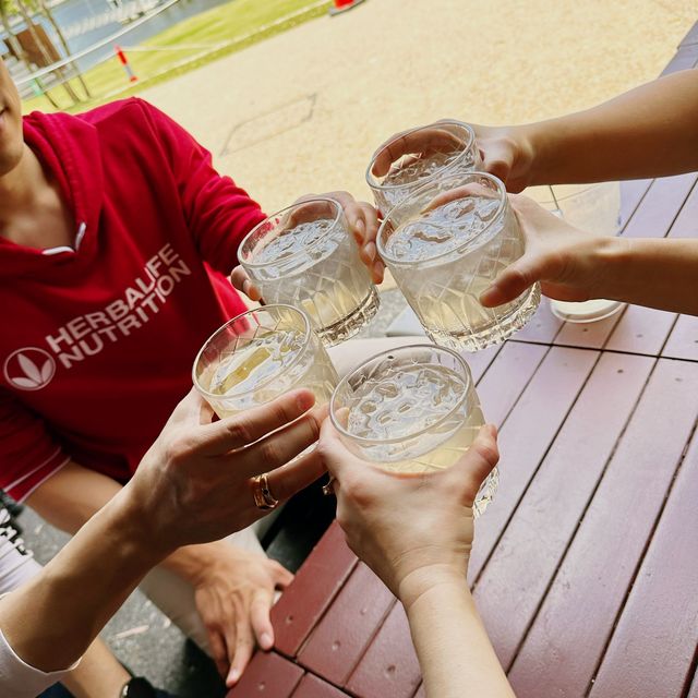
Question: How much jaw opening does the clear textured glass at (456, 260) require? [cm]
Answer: roughly 7.3 centimeters

